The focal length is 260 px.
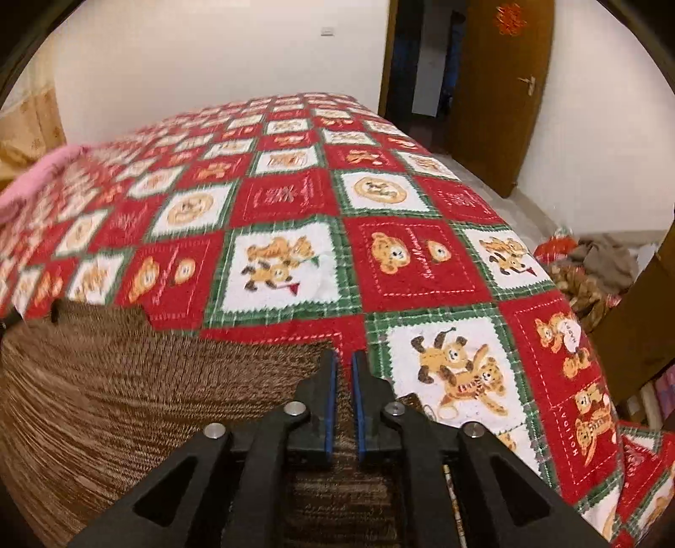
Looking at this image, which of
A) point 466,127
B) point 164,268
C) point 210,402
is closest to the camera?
point 210,402

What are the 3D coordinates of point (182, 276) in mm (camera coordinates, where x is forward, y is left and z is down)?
(163, 114, -10)

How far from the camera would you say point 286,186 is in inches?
9.53

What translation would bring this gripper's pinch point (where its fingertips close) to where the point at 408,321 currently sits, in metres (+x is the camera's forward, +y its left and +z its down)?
(0.018, -0.038, -0.018)

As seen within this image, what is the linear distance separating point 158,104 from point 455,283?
212.2 cm

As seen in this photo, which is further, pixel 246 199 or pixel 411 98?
pixel 411 98

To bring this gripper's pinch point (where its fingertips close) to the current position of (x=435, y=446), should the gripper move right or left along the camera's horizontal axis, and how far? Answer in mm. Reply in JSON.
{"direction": "right", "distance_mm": 25}

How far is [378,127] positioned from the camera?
42.7cm

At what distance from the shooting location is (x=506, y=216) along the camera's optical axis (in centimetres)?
145.5

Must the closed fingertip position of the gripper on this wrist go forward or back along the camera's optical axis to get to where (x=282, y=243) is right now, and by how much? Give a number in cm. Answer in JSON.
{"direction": "forward", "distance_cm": 5.6}

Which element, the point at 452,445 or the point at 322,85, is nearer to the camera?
the point at 452,445

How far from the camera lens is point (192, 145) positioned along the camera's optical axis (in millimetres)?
378

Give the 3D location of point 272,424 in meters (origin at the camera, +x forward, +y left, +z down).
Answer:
(0.069, 0.021, 0.041)

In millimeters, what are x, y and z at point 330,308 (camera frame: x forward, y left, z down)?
(150, 6, 11)

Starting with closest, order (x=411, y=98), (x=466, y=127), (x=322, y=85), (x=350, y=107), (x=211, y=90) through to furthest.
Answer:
(x=350, y=107)
(x=211, y=90)
(x=322, y=85)
(x=466, y=127)
(x=411, y=98)

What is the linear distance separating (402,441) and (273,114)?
64.1cm

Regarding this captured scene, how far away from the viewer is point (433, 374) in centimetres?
12.4

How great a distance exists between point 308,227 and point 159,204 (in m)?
0.19

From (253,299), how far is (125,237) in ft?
0.60

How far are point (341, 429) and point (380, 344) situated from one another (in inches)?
2.04

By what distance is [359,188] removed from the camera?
0.798 feet

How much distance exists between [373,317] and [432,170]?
255 millimetres

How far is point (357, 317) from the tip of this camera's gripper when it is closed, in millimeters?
28

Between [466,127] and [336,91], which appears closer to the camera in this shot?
[336,91]

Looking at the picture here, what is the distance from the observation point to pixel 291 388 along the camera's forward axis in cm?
11.5

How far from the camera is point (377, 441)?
0.07 metres

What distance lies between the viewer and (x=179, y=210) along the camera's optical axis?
8.68 inches
